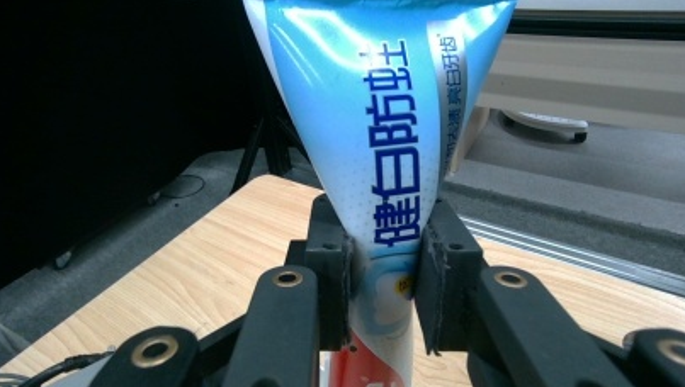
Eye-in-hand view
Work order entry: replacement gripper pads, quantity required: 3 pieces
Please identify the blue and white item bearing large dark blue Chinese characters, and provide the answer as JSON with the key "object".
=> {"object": "toothpaste tube"}
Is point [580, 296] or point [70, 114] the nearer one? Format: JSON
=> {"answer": "point [580, 296]"}
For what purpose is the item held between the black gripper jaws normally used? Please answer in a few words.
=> Cleaning teeth
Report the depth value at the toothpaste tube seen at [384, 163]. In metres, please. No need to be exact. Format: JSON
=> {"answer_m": 0.08}
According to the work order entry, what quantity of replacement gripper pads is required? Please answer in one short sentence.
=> The required quantity is 3 pieces.
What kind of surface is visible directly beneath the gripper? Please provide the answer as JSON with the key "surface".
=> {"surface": "light wood-grain tabletop"}
